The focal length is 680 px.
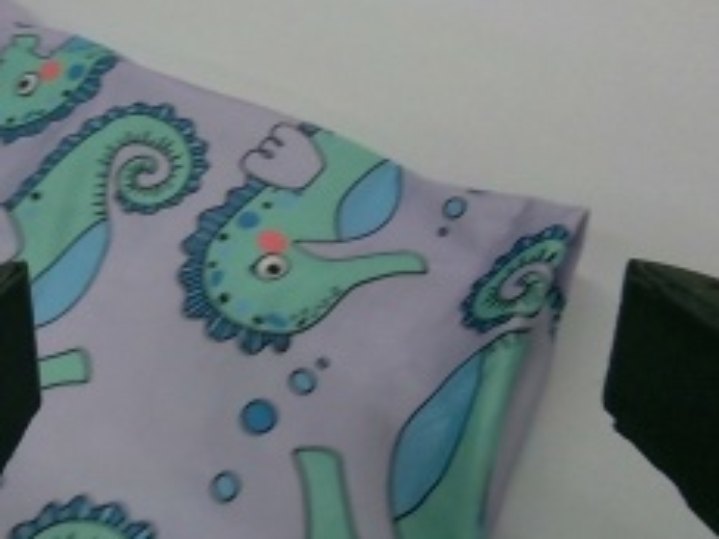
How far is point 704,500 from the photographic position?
85mm

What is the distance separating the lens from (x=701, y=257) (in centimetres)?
19.8

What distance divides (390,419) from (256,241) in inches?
2.32

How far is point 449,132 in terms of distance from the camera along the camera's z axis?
0.224 metres

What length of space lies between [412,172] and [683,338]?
12.5 cm

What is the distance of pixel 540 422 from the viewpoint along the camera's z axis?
0.169 metres

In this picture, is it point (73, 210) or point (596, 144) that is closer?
point (73, 210)

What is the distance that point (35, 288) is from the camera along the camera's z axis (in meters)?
0.171

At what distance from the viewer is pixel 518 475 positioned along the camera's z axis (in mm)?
161

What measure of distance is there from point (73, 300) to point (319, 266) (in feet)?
0.215

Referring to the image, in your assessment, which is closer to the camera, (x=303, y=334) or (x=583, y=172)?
(x=303, y=334)

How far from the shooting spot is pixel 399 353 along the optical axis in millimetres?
166

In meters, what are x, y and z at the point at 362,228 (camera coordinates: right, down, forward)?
(0.000, -0.011, 0.189)

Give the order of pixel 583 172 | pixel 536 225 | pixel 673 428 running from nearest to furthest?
1. pixel 673 428
2. pixel 536 225
3. pixel 583 172

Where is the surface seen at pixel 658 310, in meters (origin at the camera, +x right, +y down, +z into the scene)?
(0.036, 0.005, 0.089)

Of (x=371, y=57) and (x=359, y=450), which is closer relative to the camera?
(x=359, y=450)

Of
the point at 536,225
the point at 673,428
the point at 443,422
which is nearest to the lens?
the point at 673,428

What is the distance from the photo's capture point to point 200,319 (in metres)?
0.168

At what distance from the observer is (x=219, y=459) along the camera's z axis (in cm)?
15.2

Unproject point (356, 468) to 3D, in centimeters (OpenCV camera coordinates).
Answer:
(-0.1, 4.3, 14.8)

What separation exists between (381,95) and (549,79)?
0.057 metres

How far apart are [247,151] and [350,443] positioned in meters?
0.092

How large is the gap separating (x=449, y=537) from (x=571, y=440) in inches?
1.88
